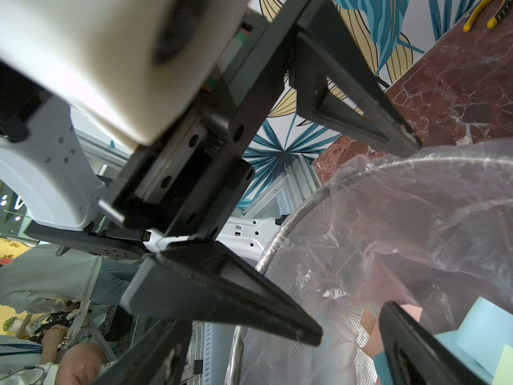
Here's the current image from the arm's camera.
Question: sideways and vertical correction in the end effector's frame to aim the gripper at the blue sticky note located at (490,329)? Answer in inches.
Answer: To center the blue sticky note located at (490,329) on the tool axis, the gripper moves 7.3 inches right and 4.2 inches down.

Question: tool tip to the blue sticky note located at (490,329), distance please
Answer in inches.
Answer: The blue sticky note located at (490,329) is 8.7 inches away.

